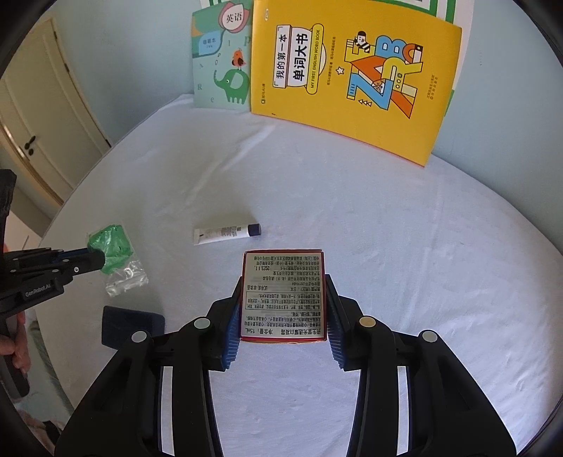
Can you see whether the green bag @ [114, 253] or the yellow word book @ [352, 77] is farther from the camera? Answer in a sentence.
In terms of distance to the camera, between the green bag @ [114, 253] and the yellow word book @ [352, 77] the larger belongs to the yellow word book.
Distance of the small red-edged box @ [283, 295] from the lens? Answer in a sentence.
The small red-edged box @ [283, 295] lies at roughly 9.6 cm from the camera.
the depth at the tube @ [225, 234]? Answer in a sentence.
The depth of the tube @ [225, 234] is 23.5 cm.
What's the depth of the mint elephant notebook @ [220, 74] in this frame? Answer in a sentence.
The camera sees the mint elephant notebook @ [220, 74] at a depth of 35.1 cm.
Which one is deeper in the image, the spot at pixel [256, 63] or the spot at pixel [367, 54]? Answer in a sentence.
Checking the spot at pixel [367, 54] against the spot at pixel [256, 63], the farther from the camera turns out to be the spot at pixel [256, 63].
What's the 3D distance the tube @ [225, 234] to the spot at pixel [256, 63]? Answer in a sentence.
The spot at pixel [256, 63] lies at a distance from the tube @ [225, 234] of about 30.6 cm.
